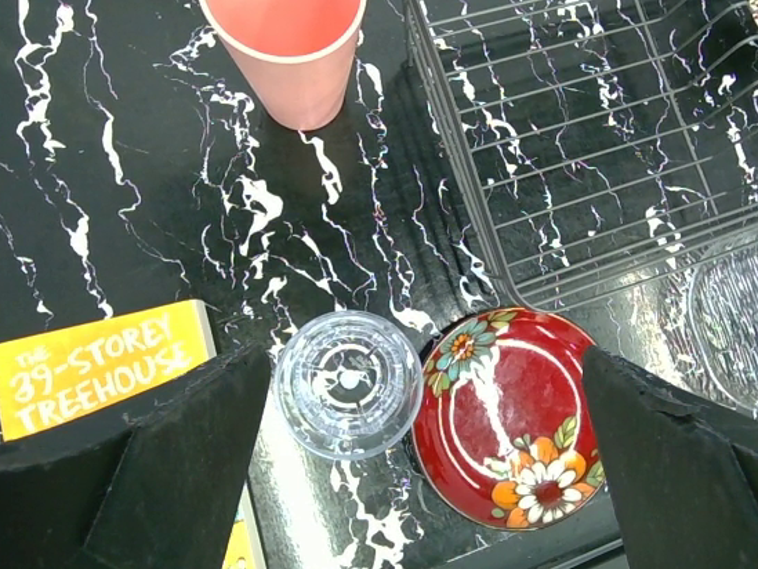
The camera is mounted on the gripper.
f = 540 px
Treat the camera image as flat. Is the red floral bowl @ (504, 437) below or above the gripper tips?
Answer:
Below
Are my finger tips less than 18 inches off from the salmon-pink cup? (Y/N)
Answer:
Y
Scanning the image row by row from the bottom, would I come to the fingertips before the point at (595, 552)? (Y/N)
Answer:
N
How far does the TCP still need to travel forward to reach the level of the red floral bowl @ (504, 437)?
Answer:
Approx. 3.5 inches
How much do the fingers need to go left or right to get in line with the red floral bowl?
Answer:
2.1 inches to the right
